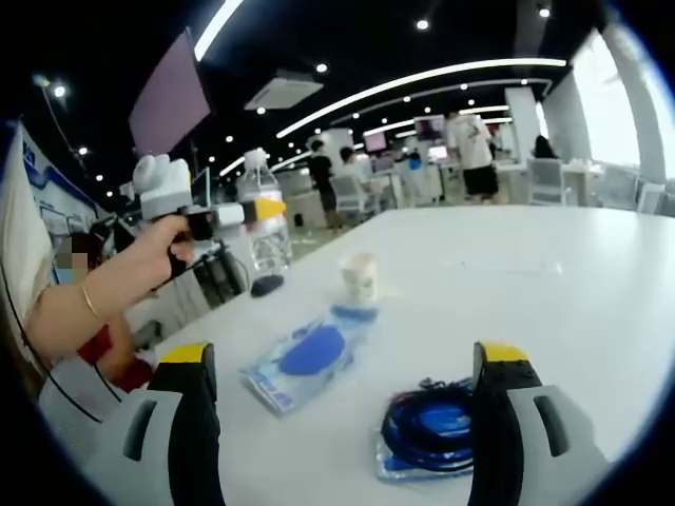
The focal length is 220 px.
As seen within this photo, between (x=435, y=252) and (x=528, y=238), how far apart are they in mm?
287

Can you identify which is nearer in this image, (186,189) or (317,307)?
(186,189)

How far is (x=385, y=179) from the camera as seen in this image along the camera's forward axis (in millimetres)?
3516

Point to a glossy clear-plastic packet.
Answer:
[307,359]

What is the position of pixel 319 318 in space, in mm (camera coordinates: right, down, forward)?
(-42, 126, 390)

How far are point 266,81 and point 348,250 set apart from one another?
2.964 metres

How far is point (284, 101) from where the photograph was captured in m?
2.973

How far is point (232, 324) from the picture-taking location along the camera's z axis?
437 mm

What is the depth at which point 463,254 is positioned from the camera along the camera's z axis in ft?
1.609

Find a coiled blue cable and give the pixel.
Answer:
(430, 429)

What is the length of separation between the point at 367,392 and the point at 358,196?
111.33 inches

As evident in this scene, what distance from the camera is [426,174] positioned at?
278.7 centimetres

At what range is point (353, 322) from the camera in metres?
0.351

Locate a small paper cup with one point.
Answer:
(360, 279)

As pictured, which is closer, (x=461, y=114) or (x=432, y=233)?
(x=432, y=233)

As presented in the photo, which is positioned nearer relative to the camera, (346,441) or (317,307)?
(346,441)

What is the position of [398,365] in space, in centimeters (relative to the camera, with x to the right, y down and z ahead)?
(7.2, 15.0, 25.5)

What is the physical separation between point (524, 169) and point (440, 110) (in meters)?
3.663

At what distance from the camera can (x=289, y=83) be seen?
7.981 feet

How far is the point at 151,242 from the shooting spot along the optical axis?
0.169 m
